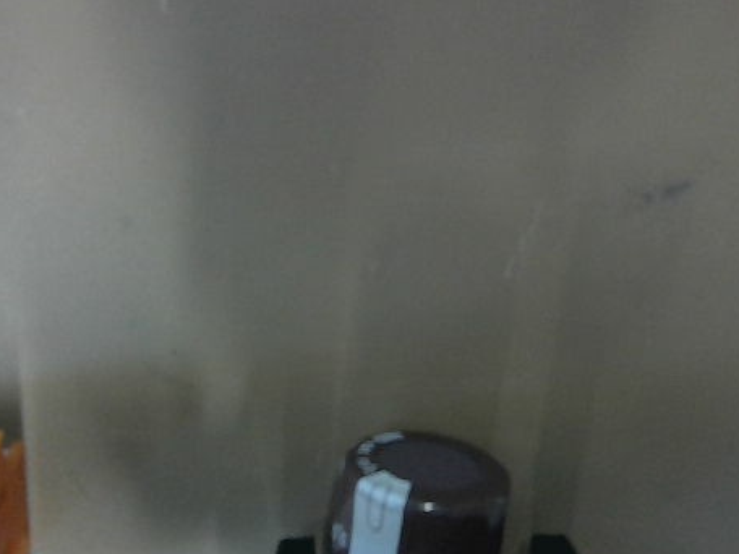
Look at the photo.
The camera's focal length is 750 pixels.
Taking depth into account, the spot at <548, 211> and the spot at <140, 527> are 4.0 in apart.
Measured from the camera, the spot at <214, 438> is 5.7 in away.
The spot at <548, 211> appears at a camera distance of 5.5 in.
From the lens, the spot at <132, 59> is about 5.1 in away.
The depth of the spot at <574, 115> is 5.3 in.
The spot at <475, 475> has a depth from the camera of 5.1 in.
